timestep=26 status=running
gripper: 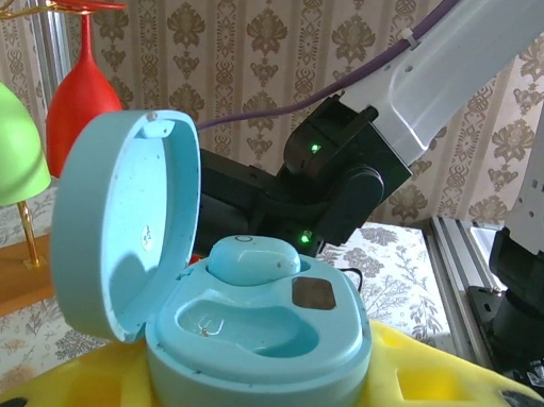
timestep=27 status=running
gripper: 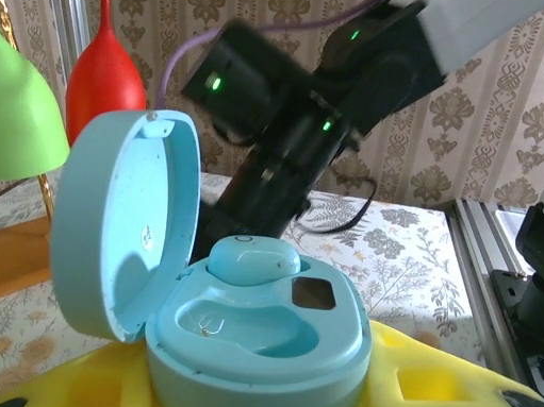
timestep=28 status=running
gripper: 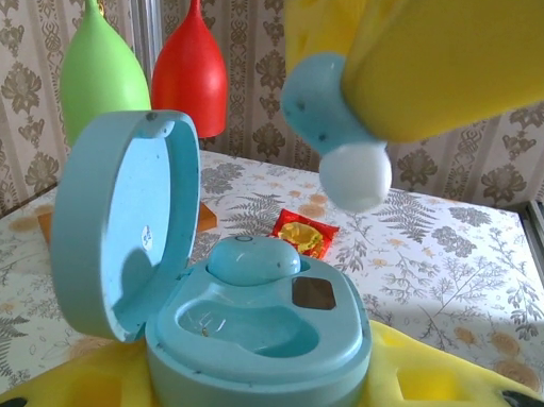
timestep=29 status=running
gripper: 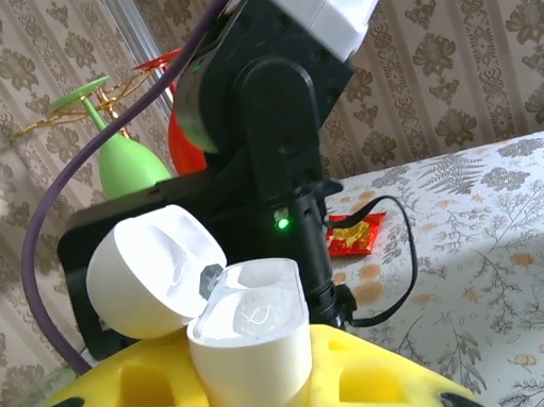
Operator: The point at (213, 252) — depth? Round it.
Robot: 9 centimetres
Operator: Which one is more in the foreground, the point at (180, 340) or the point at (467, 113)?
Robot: the point at (180, 340)
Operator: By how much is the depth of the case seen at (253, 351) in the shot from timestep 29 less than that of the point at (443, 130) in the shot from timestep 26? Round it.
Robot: 64 centimetres
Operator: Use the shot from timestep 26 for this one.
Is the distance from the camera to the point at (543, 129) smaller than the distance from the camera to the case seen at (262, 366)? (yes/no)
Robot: no
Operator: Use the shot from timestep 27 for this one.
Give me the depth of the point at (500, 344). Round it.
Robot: 46 centimetres
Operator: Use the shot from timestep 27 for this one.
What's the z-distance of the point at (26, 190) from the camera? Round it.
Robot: 67 centimetres
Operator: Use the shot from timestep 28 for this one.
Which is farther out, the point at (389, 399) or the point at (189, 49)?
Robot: the point at (189, 49)
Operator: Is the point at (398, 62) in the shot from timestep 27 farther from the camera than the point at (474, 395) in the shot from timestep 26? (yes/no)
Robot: yes
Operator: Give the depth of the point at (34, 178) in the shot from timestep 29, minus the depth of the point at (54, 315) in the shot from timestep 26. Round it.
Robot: 18 centimetres
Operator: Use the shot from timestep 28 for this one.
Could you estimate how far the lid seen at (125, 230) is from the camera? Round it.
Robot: 8 centimetres
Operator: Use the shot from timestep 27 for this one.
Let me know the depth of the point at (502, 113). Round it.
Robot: 67 centimetres
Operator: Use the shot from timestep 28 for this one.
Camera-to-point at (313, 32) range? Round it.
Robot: 8 centimetres
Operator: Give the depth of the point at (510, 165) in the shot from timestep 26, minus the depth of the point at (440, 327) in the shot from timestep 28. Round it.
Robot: 26 centimetres
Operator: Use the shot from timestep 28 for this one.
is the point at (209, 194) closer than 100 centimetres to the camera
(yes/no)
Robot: yes
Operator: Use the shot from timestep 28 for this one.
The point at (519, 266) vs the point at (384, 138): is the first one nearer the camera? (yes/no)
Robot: no
